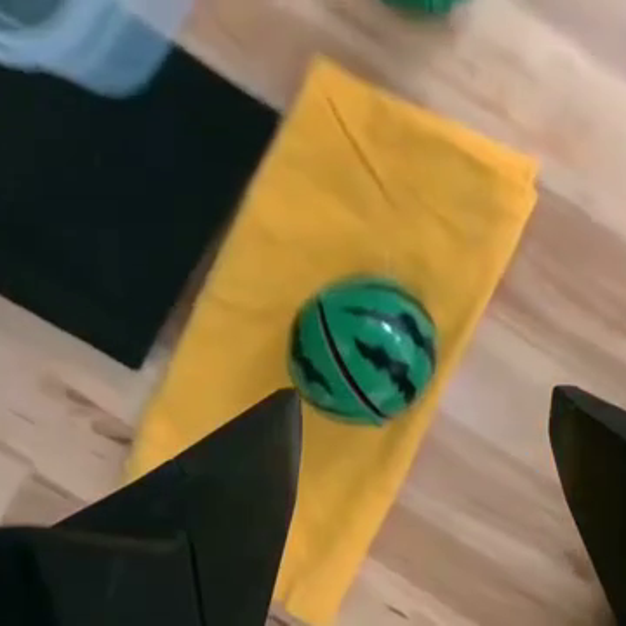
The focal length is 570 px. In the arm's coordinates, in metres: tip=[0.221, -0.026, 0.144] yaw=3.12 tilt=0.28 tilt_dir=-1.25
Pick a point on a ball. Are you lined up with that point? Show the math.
Ball: at (364, 350)
Going straight down, the gripper lands at: (434, 330)
Error right in the image ≈ -0.026 m
Error up in the image ≈ -0.006 m
Image right, in the arm's axes = (cos(yaw), sin(yaw)) = (cos(3.12), sin(3.12)) = (-1.000, 0.022)
Image up, in the arm's axes = (-sin(yaw), cos(yaw)) = (-0.022, -1.000)
Move = error right × image right + error up × image up = -0.026 × (-1.000, 0.022) + (-0.006) × (-0.022, -1.000) = (0.026, 0.005) m
Goal = tip + move = (0.221, -0.026) + (0.026, 0.005) = (0.247, -0.021) m
Length of the move = √(0.026² + 0.005²) = 0.026 m
Lined up (within 0.02 m)? 0.026 ≥ 0.02, so no
